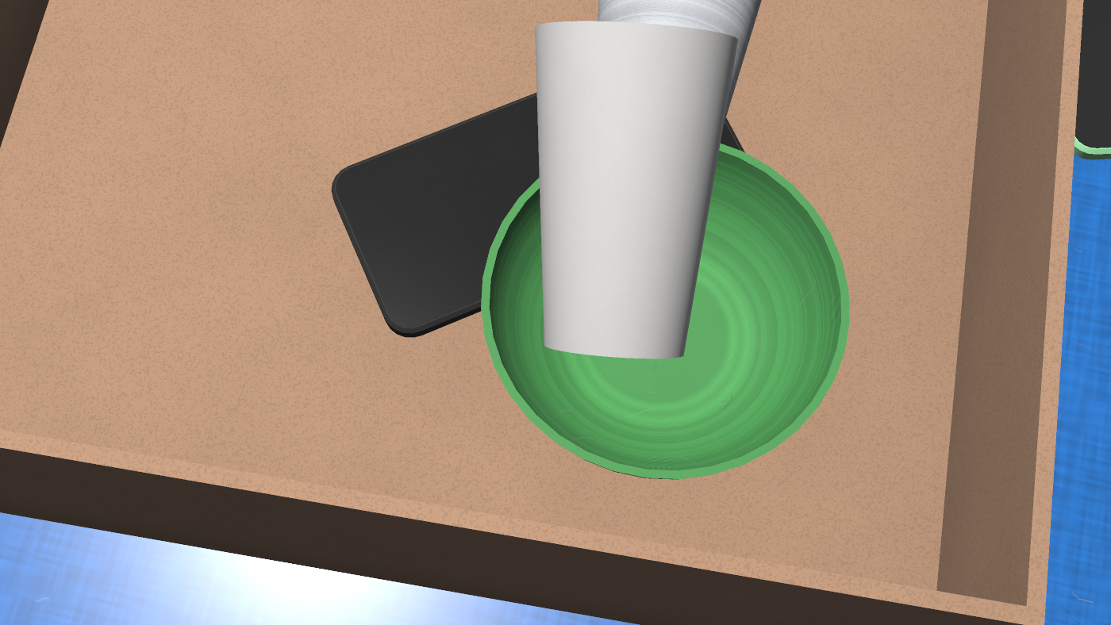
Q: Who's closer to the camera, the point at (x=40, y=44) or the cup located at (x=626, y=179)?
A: The cup located at (x=626, y=179).
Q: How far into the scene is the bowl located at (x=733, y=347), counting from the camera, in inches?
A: 22.9 in.
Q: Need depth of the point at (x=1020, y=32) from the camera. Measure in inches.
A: 22.5 in.
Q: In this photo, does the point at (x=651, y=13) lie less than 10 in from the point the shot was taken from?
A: No.
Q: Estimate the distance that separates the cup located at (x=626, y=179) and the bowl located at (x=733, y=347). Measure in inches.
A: 4.4 in.
